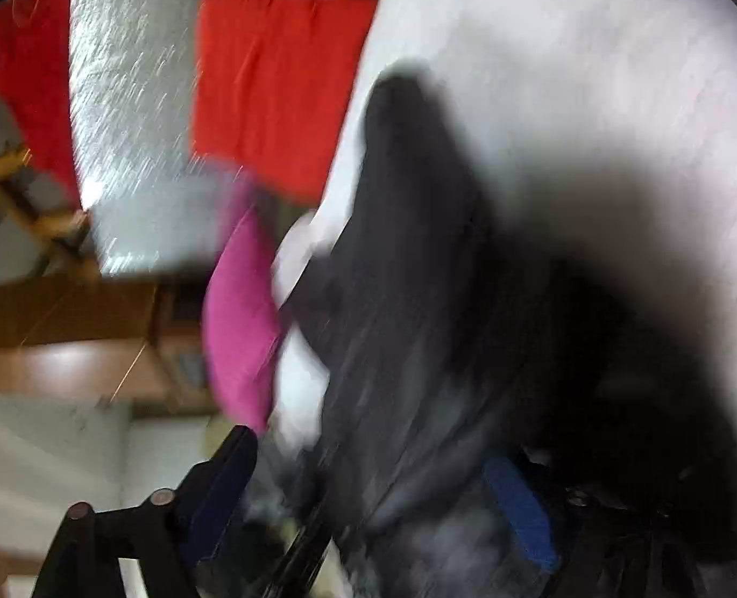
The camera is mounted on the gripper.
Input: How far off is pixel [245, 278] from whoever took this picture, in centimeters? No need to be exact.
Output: 58 cm
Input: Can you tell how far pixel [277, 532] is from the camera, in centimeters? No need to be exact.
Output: 70 cm
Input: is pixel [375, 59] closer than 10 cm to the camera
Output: no
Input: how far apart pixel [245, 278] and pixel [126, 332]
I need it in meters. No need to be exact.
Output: 0.56 m
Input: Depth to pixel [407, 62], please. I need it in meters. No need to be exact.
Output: 0.23 m
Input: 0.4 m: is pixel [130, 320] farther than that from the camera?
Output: yes
